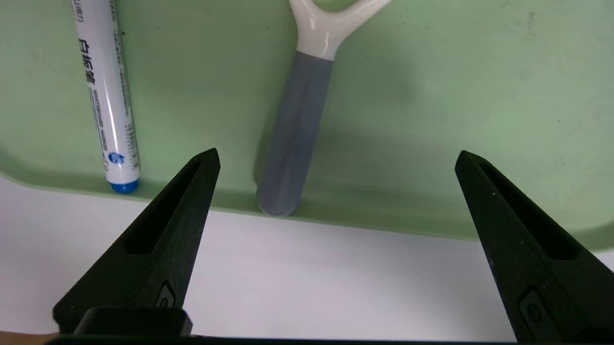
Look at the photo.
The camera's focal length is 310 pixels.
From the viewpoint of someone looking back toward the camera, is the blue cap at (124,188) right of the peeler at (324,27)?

yes

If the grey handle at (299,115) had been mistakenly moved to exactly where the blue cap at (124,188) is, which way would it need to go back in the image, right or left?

right

